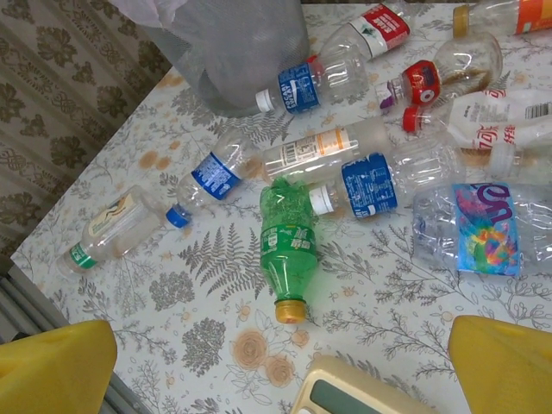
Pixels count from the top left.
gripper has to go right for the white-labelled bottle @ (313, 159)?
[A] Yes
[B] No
[A] Yes
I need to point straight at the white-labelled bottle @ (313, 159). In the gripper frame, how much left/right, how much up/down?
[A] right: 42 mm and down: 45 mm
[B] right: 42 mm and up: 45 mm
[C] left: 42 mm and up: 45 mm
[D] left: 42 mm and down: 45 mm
[A] right: 42 mm and down: 45 mm
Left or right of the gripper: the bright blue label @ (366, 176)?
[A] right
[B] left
[A] right
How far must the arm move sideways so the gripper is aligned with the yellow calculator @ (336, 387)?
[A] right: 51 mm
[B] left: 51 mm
[A] right: 51 mm
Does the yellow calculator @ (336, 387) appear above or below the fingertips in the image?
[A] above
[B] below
[B] below
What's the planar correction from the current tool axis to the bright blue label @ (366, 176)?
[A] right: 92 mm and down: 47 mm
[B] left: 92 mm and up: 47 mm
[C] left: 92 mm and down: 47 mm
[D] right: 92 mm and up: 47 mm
[A] right: 92 mm and down: 47 mm
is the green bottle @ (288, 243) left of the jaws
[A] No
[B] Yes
[A] No
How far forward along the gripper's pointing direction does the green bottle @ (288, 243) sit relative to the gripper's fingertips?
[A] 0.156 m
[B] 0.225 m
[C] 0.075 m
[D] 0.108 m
[B] 0.225 m
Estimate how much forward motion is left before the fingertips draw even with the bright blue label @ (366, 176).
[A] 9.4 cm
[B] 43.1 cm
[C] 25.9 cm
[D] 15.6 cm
[C] 25.9 cm
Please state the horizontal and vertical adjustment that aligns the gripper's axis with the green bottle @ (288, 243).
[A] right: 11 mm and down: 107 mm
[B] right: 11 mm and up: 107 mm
[A] right: 11 mm and down: 107 mm
